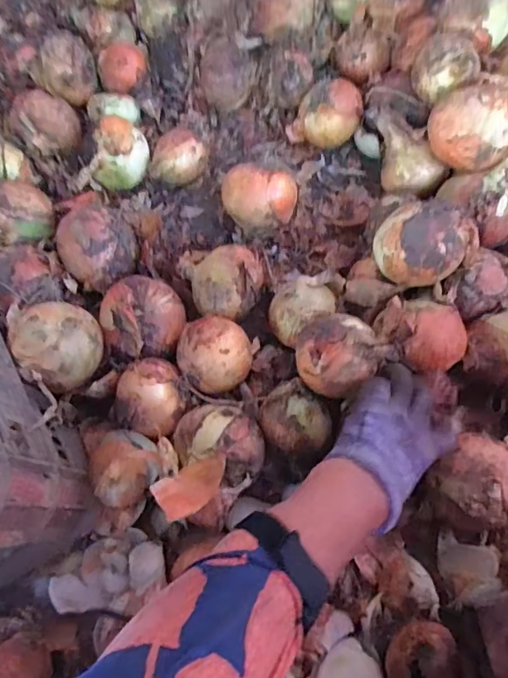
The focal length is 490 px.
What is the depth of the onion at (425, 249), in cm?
47.2
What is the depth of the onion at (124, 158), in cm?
59.8
